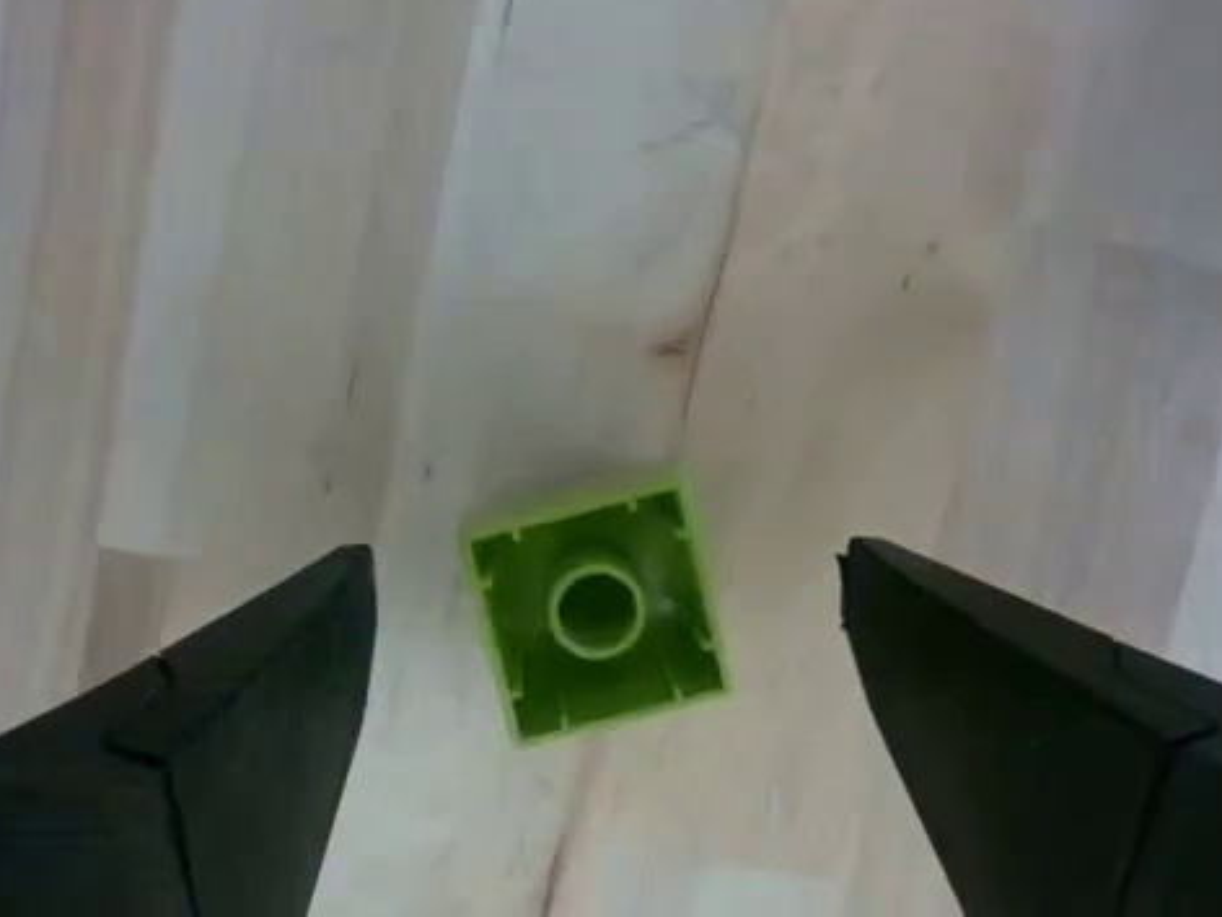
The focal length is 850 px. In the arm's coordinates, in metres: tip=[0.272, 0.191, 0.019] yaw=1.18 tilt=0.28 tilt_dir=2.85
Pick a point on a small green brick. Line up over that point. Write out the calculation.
Small green brick: at (594, 615)
Spot straight below the gripper: (629, 573)
Gap right in the picture: about -0.005 m
Gap up in the picture: about -0.006 m
Picture right, in the arm's axes = (cos(yaw), sin(yaw)) = (cos(1.18), sin(1.18)) = (0.381, 0.925)
Picture up, in the arm's axes = (-sin(yaw), cos(yaw)) = (-0.925, 0.381)
Move = gap right * picture right + gap up * picture up = -0.005 * (0.381, 0.925) + (-0.006) * (-0.925, 0.381) = (0.004, -0.007) m
Goal = tip + move = (0.272, 0.191) + (0.004, -0.007) = (0.276, 0.184) m
Distance to move = sqrt(0.004^2 + (-0.007)^2) = 0.008 m
Lined up before the move (within 0.02 m)? 0.008 < 0.02, so yes
